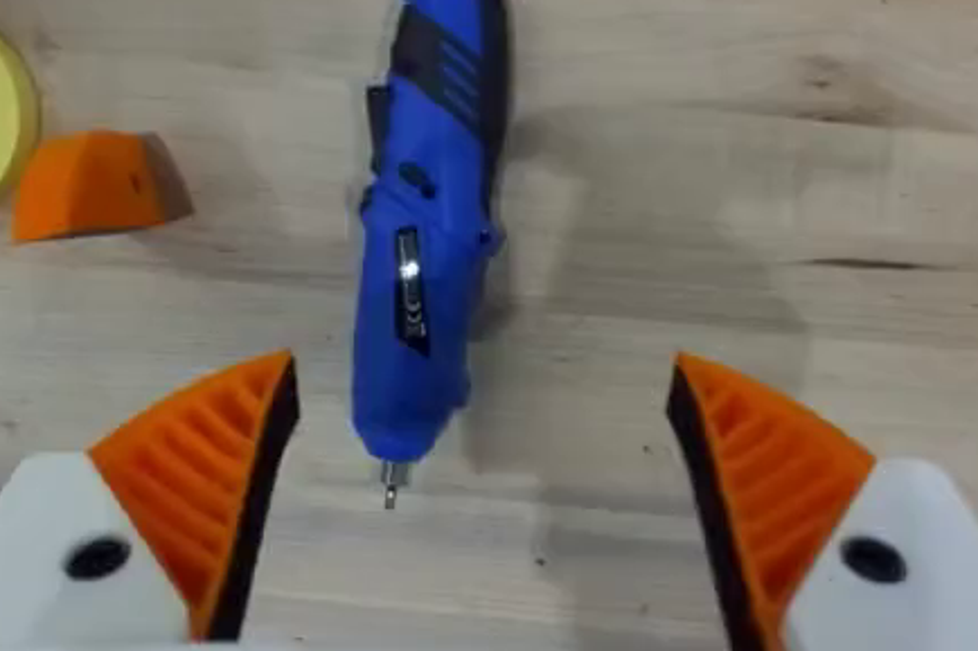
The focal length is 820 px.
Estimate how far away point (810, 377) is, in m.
0.369
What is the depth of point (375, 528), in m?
0.382
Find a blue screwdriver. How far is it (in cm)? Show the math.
Position in the image: (440, 100)
Edges: (362, 222), (497, 229)
Span in the image = sqrt((497 - 362)**2 + (229 - 222)**2) = 135 px
True span ~ 5.4 cm
Distance = focal length * true span / span in the image = 820 * 5.4 / 135 = 32.8 cm
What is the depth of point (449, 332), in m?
0.327
